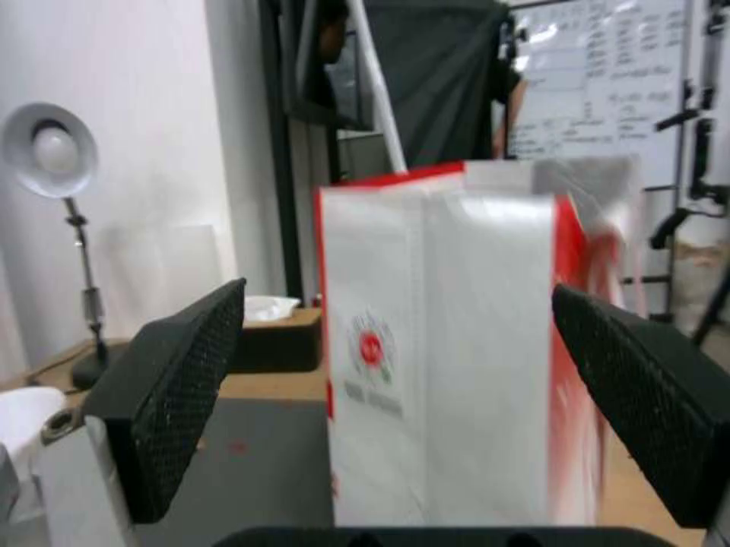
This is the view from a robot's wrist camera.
The distance between the lens and the spot at (141, 435) is seven centimetres.
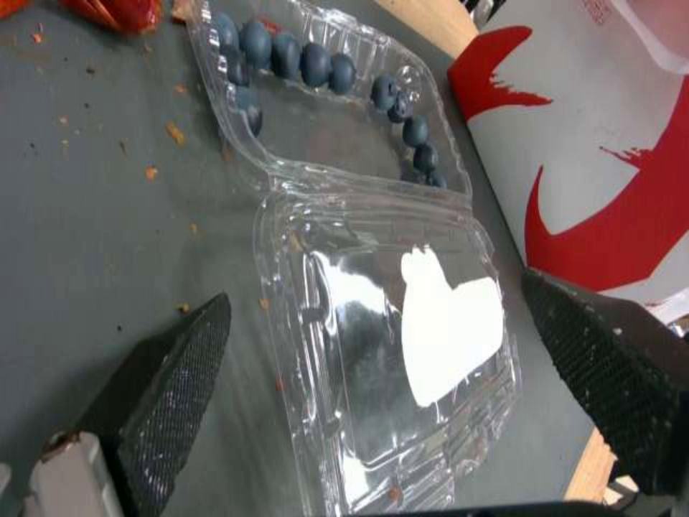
The distance between the lens and the smooth white label at (449, 333) is eighteen centimetres.
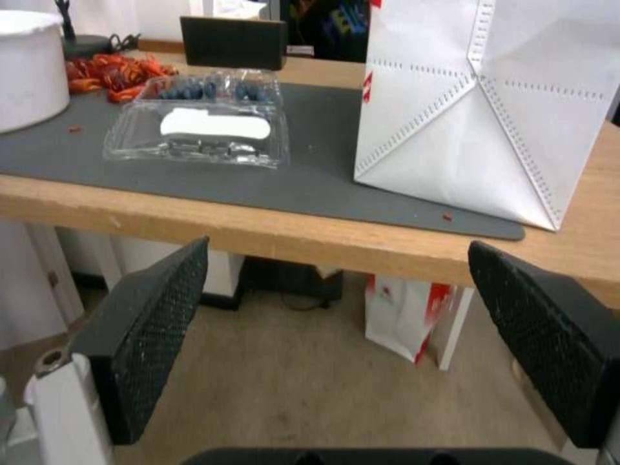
The distance between the lens and the spot at (57, 311) is one hundred fifteen centimetres.
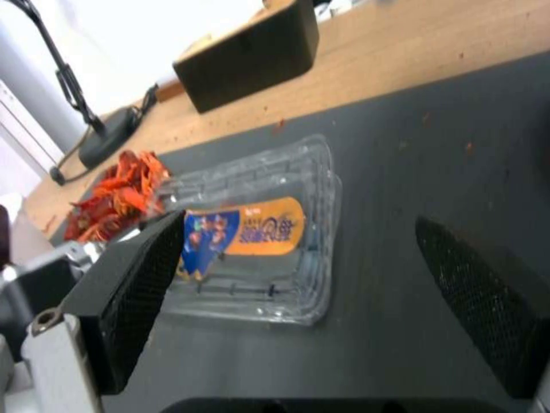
The distance between the lens and the spot at (516, 318) is seven centimetres.
